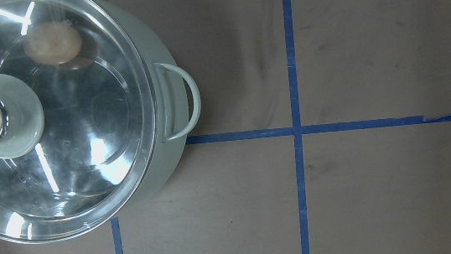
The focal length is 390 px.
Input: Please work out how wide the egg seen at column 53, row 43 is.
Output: 5.9 cm
